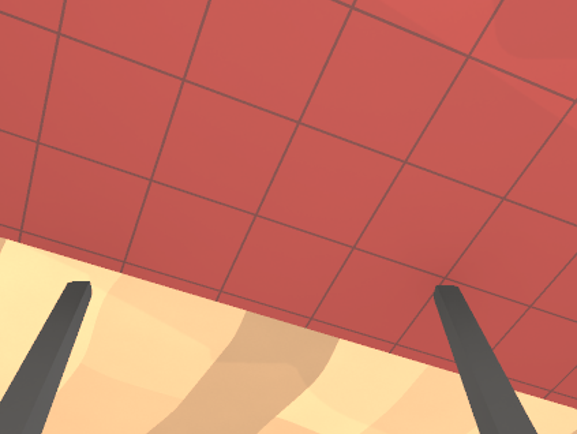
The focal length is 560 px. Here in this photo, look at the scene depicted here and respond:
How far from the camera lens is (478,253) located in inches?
6.58

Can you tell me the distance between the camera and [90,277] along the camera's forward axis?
0.173m

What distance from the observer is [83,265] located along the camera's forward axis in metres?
0.170

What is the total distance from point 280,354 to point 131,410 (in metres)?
0.063

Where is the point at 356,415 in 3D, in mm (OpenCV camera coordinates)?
(25, 74, 213)

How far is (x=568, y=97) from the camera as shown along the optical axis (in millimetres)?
140

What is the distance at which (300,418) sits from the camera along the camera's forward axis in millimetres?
213

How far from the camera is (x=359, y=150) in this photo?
0.147m

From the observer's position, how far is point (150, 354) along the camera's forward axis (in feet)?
0.632

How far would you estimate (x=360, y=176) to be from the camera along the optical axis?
15.2cm

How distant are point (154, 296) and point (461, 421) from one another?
0.125m

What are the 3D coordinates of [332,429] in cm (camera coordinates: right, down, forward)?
(1.7, 8.1, 21.7)

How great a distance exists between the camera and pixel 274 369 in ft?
0.649

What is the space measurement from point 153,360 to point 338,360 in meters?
0.064

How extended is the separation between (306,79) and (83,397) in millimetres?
145

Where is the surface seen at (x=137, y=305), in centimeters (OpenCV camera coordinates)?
(-4.9, 2.8, 18.0)

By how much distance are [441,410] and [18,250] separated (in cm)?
15.7

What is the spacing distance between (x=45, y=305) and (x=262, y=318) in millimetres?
70
